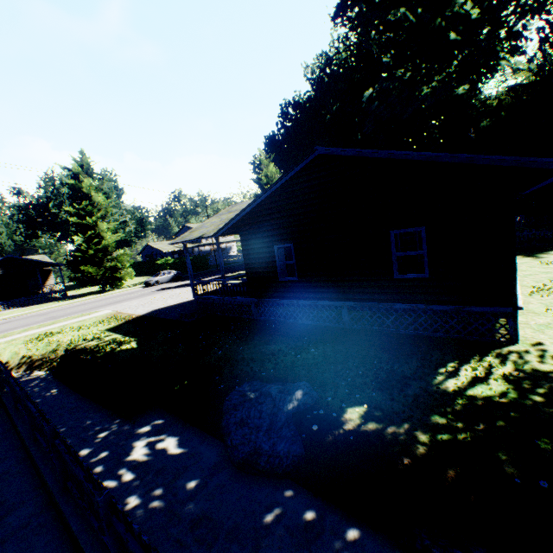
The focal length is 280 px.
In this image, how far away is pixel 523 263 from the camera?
57.6 feet

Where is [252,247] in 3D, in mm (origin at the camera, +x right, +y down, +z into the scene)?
(-1130, -1376, 13148)

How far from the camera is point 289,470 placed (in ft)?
18.1

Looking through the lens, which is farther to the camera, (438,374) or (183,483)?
(438,374)

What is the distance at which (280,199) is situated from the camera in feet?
38.0

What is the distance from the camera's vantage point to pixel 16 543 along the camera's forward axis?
5.18m

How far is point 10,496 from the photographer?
248 inches

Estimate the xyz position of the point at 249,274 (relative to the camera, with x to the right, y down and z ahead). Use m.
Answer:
(-1.34, -0.11, 13.66)

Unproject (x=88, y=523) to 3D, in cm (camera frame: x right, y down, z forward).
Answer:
(-287, 376, 422)

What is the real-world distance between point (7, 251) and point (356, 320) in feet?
326

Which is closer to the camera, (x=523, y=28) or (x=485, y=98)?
(x=523, y=28)

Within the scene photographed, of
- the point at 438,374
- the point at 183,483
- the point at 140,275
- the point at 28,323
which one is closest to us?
the point at 183,483

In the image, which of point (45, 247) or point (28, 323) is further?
point (45, 247)

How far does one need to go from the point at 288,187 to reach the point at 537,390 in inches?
375

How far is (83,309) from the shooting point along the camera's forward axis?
82.7ft

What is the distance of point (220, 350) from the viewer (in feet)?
34.6

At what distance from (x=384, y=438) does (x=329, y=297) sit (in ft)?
20.8

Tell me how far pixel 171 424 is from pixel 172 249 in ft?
179

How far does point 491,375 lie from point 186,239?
14234mm

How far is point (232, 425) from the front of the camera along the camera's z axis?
20.9 feet

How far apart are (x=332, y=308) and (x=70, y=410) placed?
1019 cm

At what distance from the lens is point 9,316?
27359 millimetres

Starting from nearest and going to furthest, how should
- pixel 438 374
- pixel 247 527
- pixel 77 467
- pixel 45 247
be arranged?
pixel 77 467 → pixel 247 527 → pixel 438 374 → pixel 45 247
